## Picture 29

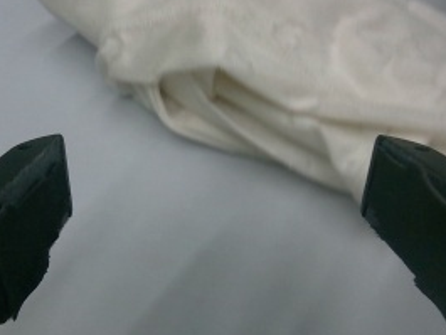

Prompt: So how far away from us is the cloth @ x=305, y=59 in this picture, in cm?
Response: roughly 14.5 cm

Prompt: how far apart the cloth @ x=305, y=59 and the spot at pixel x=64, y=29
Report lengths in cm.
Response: roughly 16.3 cm

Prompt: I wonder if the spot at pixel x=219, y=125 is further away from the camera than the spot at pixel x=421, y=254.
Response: yep

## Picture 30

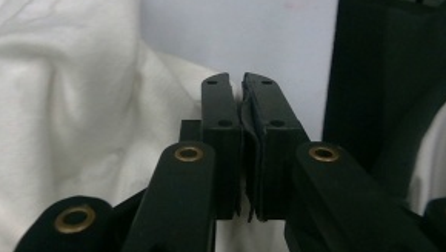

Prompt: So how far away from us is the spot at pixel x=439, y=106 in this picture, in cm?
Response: roughly 19.5 cm

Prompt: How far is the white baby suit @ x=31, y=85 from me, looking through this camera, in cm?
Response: roughly 8.8 cm

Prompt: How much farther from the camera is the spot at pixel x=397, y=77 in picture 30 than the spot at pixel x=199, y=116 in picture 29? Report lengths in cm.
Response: 6.5 cm

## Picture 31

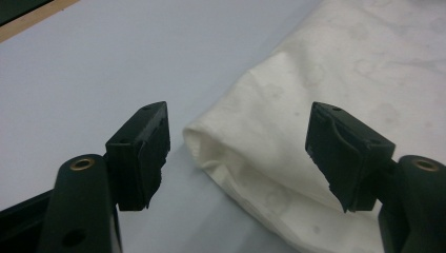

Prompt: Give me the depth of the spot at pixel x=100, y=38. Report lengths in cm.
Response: roughly 24.5 cm

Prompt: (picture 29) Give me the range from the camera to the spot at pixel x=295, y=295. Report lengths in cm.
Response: roughly 12.0 cm

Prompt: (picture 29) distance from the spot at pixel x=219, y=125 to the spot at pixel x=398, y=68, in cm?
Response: roughly 7.5 cm

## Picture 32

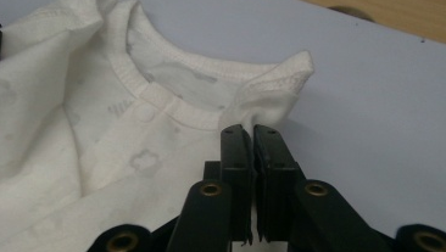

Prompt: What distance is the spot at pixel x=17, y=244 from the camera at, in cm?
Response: roughly 8.8 cm

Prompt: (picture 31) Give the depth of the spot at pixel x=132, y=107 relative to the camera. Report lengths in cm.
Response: roughly 18.3 cm

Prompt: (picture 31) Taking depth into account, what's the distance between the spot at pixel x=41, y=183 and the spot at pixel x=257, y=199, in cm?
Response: roughly 14.4 cm

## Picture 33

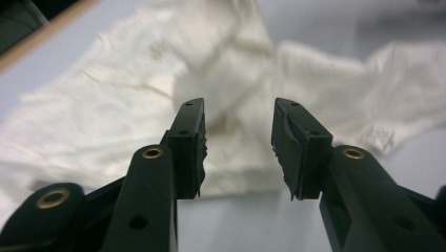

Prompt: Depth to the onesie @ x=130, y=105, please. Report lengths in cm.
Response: roughly 21.8 cm

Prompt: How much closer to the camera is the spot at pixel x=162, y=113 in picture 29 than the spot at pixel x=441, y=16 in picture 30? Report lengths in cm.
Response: 9.9 cm

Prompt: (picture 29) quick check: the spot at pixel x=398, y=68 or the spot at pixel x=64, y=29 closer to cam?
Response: the spot at pixel x=398, y=68

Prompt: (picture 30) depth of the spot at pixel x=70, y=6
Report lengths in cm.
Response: roughly 9.9 cm

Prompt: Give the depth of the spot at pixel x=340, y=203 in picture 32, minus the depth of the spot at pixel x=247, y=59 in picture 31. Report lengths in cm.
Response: -12.9 cm

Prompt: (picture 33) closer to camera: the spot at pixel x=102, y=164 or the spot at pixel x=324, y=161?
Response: the spot at pixel x=324, y=161

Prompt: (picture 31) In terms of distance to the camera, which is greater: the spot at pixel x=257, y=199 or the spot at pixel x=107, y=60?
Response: the spot at pixel x=107, y=60

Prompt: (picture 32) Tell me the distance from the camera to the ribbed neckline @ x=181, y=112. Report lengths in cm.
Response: roughly 12.2 cm

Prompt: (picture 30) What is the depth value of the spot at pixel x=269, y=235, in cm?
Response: roughly 9.1 cm

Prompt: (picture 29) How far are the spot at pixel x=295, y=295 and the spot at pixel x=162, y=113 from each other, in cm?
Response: roughly 9.2 cm

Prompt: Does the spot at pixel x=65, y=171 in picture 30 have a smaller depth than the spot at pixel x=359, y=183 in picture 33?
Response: nope

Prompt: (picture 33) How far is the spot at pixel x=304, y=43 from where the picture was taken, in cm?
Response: roughly 23.1 cm

